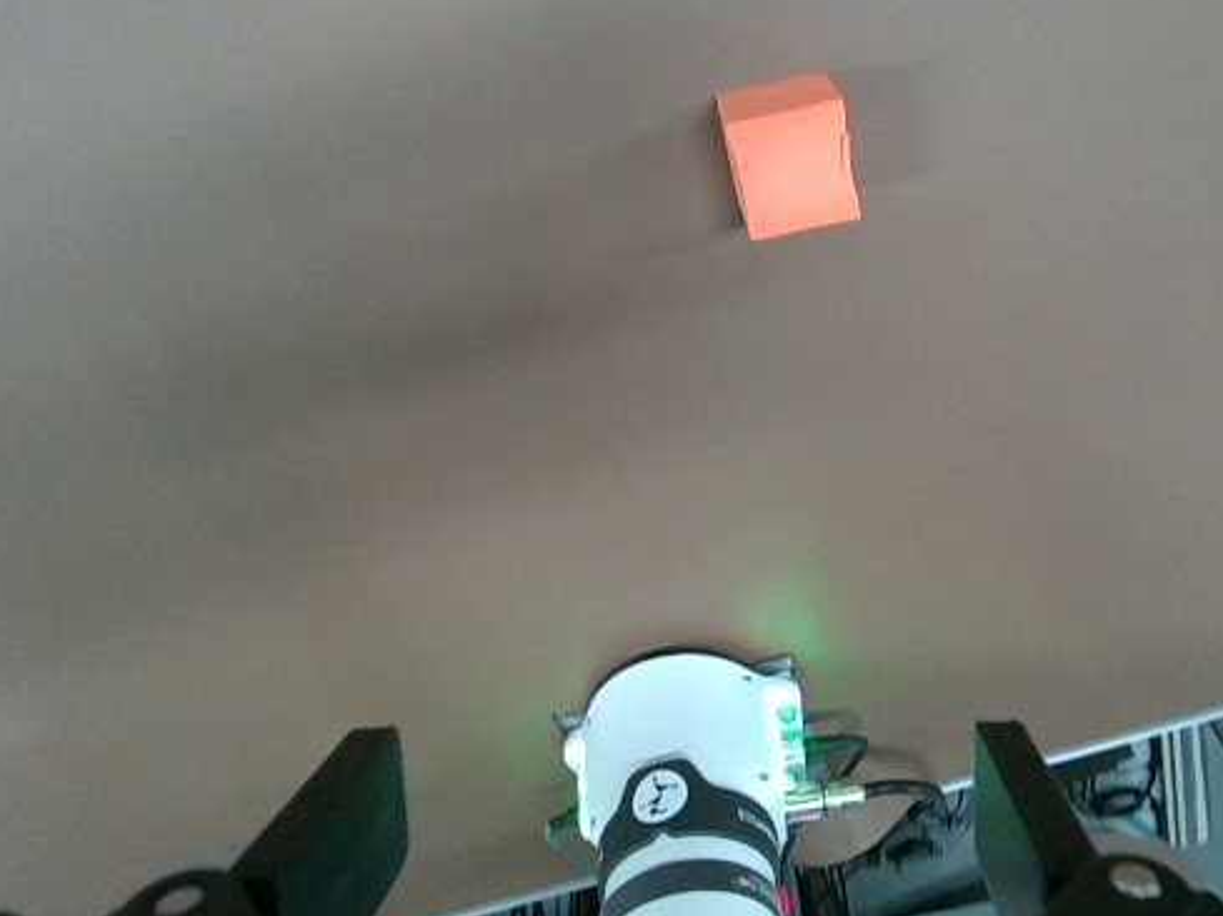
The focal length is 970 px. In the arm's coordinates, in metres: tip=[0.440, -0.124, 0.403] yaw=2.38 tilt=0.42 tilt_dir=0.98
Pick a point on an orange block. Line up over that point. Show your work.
Orange block: pixel (786, 156)
Spot straight below the gripper: (667, 107)
Error right in the image: about 0.058 m
Error up in the image: about -0.011 m
Image right, in the arm's axes = (cos(yaw), sin(yaw)) = (cos(2.38), sin(2.38)) = (-0.724, 0.690)
Image up, in the arm's axes = (-sin(yaw), cos(yaw)) = (-0.690, -0.724)
Move = error right * image right + error up * image up = 0.058 * (-0.724, 0.690) + (-0.011) * (-0.690, -0.724) = (-0.034, 0.048) m
Goal = tip + move = (0.440, -0.124) + (-0.034, 0.048) = (0.406, -0.076) m
Length of the move = sqrt((-0.034)^2 + 0.048^2) = 0.059 m
Lined up already (within 0.02 m)? 0.059 >= 0.02, so no
